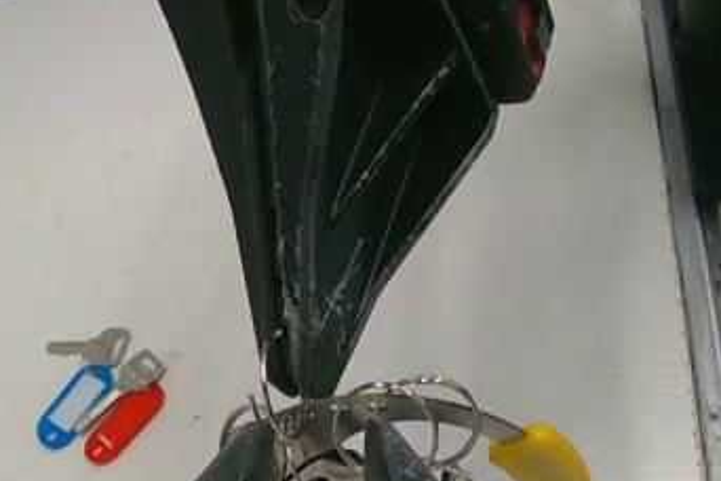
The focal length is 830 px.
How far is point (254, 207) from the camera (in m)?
0.165
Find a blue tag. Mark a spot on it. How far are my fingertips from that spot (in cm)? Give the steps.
Where the fingertips would meet: pixel (321, 439), depth ≈ 14.9 cm
Blue tag: pixel (93, 382), depth ≈ 41.9 cm
Forward = object depth - fingertip depth = 41.9 - 14.9 = 27.0 cm
Right of the fingertips ≈ -11.5 cm
Down from the fingertips ≈ 0.4 cm
Total distance = √(forward² + right² + down²) = √(27.0² + (-11.5)² + 0.4²) = 29.3 cm
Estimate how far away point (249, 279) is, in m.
0.171
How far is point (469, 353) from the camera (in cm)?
35.4
